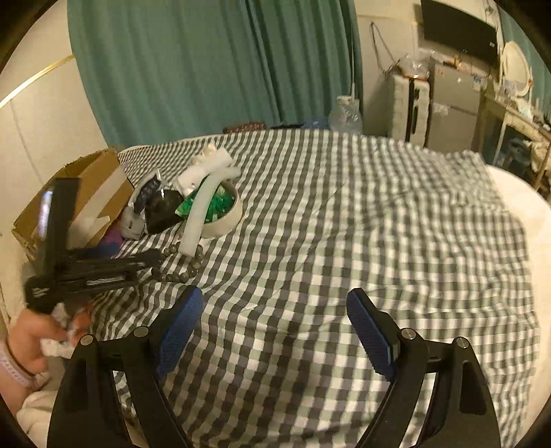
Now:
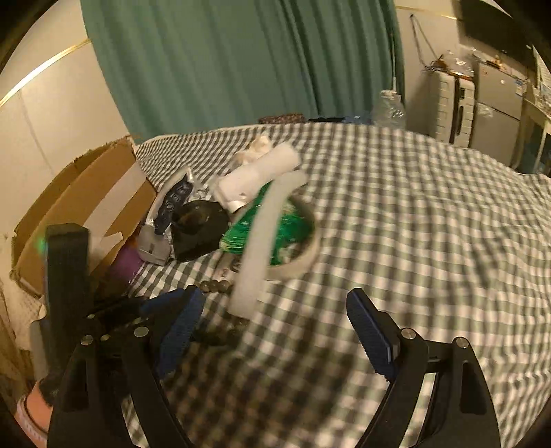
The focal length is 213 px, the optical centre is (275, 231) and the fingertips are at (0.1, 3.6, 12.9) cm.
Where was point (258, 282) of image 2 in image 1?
[196, 233]
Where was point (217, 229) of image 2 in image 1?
[175, 208]
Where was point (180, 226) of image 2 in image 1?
[151, 208]
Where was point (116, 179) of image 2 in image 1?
[105, 178]
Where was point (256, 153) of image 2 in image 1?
[205, 156]
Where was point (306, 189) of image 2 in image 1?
[239, 179]
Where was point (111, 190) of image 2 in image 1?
[101, 185]
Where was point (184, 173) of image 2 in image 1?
[154, 173]
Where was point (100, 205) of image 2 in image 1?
[94, 196]
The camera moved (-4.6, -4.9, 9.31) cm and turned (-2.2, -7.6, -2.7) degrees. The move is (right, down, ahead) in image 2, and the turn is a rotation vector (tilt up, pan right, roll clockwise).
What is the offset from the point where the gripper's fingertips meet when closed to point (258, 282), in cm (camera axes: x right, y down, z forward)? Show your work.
Same point in image 1: (196, 233)
Lens distortion: small
Without the rotation = (196, 233) rotated by (2.2, 7.6, 2.7) degrees = (227, 222)
Parallax in y = 222 − 282 = -60 px
Pixels from centre = 222 − 231 = -9 px
Depth = (focal length × move down − pixels from centre × move ahead) ÷ parallax = (213 × (-4.9) − (-9) × 9.31) ÷ (-60) = (-1043.7 − (-83.79)) ÷ (-60) = -959.91 ÷ (-60) = 16.0 cm
Right of the camera = (x − centre x) × depth ÷ focal length = (258 − 275) × 16.0 ÷ 213 = -1.3 cm
Down from the camera = (y − centre y) × depth ÷ focal length = (282 − 231) × 16.0 ÷ 213 = 3.8 cm
From the fingertips = (right, down, depth) − fingertips = (-1.3, 3.8, 16.0) − (0.1, 3.6, 12.9) = (-1.4, 0.2, 3.1) cm
Between the fingers? no
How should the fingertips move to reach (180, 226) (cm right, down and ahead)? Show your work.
Same point in image 1: (151, 208)
Lens distortion: too large to triangulate
Depth by eye ≈ 21.8 cm
Right of the camera ≈ -10.4 cm
Down from the camera ≈ -0.5 cm
From the fingertips = (right, down, depth) − fingertips = (-10.4, -0.5, 21.8) − (0.1, 3.6, 12.9) = (-10.5, -4.1, 8.9) cm
Between the fingers? no
